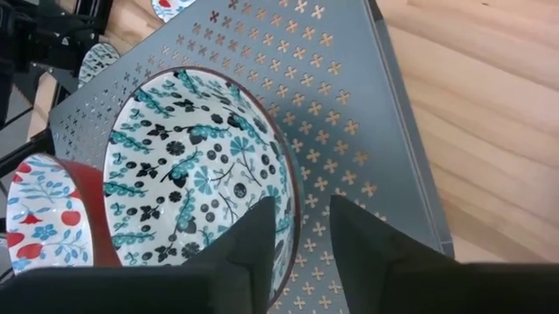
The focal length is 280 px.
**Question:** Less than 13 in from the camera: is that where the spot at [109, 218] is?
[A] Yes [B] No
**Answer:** A

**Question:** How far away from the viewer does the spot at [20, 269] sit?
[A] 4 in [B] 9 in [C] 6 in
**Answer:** B

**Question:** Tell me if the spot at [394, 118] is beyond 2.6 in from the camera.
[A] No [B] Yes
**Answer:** B

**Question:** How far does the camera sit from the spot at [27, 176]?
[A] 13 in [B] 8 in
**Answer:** B

